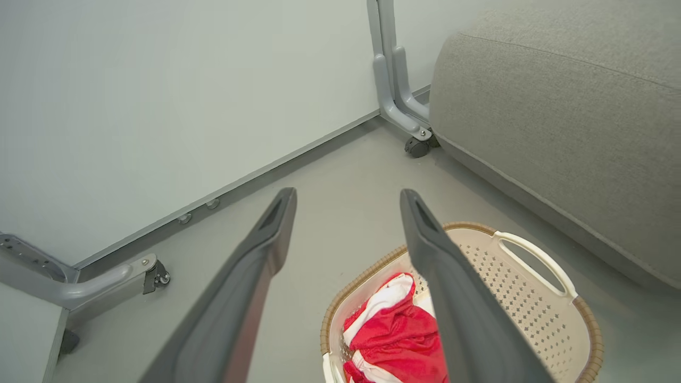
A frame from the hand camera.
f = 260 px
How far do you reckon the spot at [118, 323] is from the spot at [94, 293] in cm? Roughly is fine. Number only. 9
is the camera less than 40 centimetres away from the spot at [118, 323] no
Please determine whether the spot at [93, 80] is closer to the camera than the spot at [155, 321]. yes
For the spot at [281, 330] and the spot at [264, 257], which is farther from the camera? spot at [281, 330]
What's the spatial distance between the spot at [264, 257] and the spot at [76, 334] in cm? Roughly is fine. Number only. 85
